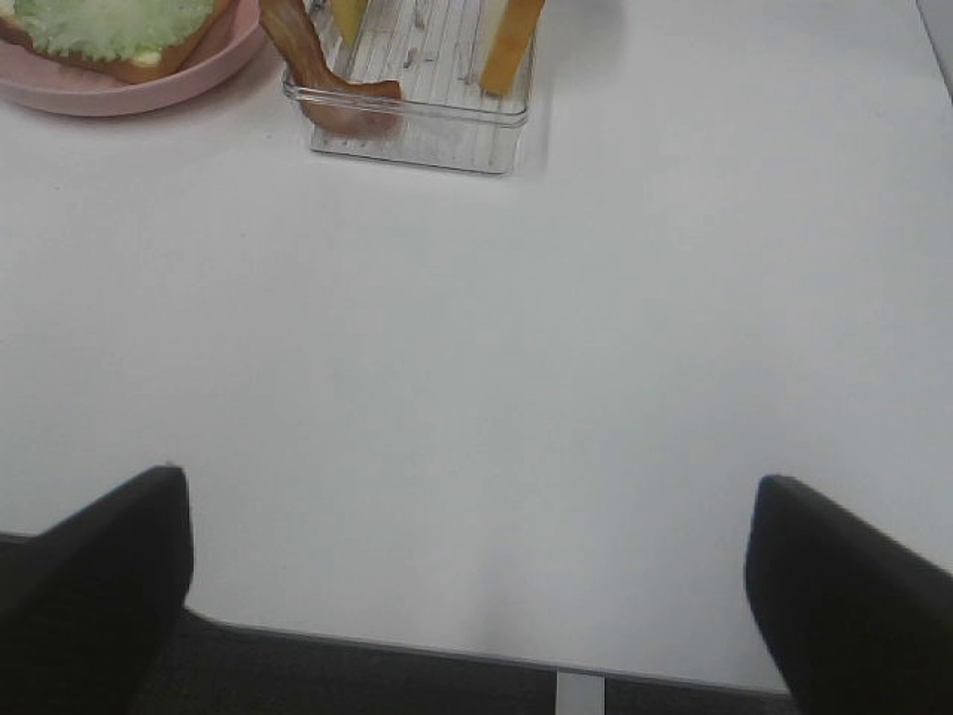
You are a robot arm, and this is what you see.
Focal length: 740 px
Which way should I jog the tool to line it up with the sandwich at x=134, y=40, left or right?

left

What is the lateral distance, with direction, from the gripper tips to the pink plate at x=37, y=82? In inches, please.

10 to the left

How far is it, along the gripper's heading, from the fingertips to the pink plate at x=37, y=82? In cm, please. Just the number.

36

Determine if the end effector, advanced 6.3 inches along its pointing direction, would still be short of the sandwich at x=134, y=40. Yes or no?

Yes

